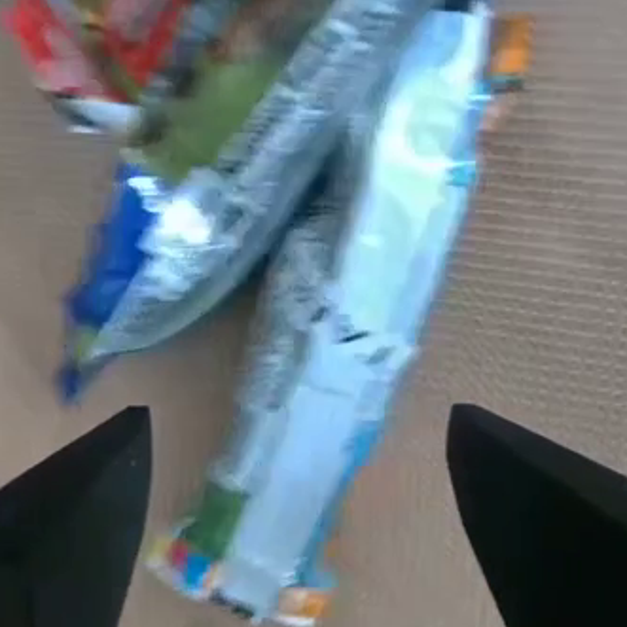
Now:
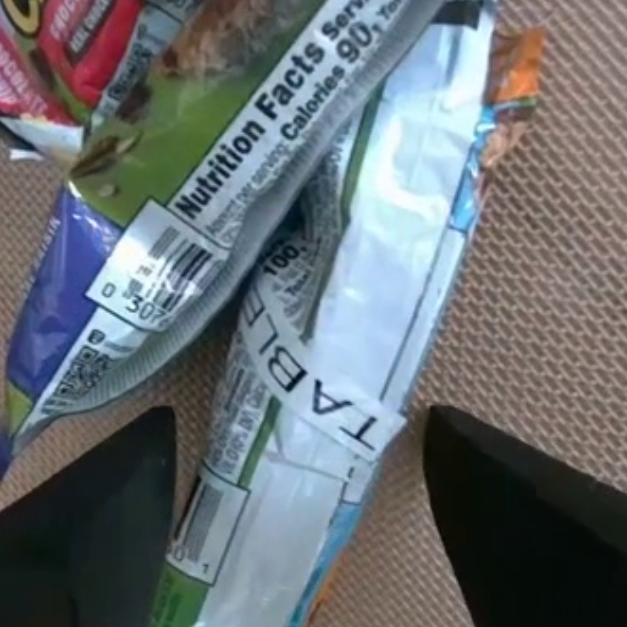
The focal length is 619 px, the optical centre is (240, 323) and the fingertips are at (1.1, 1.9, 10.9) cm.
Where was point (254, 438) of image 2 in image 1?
[284, 367]
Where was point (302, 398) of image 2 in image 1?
[325, 332]
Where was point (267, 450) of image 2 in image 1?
[295, 377]
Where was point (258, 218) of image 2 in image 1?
[288, 179]
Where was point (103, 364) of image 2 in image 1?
[156, 306]
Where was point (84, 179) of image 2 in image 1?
[139, 149]
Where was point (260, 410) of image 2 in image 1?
[289, 342]
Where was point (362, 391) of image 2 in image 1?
[377, 324]
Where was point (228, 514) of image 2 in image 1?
[260, 434]
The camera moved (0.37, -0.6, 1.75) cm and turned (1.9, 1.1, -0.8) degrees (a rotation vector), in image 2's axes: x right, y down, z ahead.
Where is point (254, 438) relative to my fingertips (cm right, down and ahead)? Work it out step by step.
Match in image 1: (284, 367)
Lens distortion: small
Corrected for the turn = (284, 367) rotated by (-1.9, -1.1, 0.8) degrees = (271, 388)
Disparity in y = 388 - 438 = -50 px
Pixels from centre = 388 - 323 = 65 px
Depth = (focal length · move down - pixels from centre · move ahead) / disparity = (619 · (-0.6) - 65 · 1.75) / (-50) = (-371.4 - 113.75) / (-50) = -485.15 / (-50) = 9.7 cm
Right of the camera = (x - centre x) · depth / focal length = (254 - 240) · 9.7 / 619 = 0.2 cm
Down from the camera = (y - centre y) · depth / focal length = (438 - 323) · 9.7 / 619 = 1.8 cm
Offset = (right, down, depth) - fingertips = (0.2, 1.8, 9.7) - (1.1, 1.9, 10.9) = (-0.9, -0.1, -1.2) cm
Between the fingers? yes
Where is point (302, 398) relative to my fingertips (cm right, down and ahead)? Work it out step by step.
Match in image 1: (325, 332)
Lens distortion: small
Corrected for the turn = (325, 332) rotated by (-1.9, -1.1, 0.8) degrees = (313, 354)
Disparity in y = 354 - 398 = -44 px
Pixels from centre = 354 - 323 = 31 px
Depth = (focal length · move down - pixels from centre · move ahead) / disparity = (619 · (-0.6) - 31 · 1.75) / (-44) = (-371.4 - 54.25) / (-44) = -425.65 / (-44) = 9.7 cm
Right of the camera = (x - centre x) · depth / focal length = (302 - 240) · 9.7 / 619 = 1.0 cm
Down from the camera = (y - centre y) · depth / focal length = (398 - 323) · 9.7 / 619 = 1.2 cm
Offset = (right, down, depth) - fingertips = (1.0, 1.2, 9.7) - (1.1, 1.9, 10.9) = (-0.1, -0.7, -1.2) cm
Between the fingers? maybe
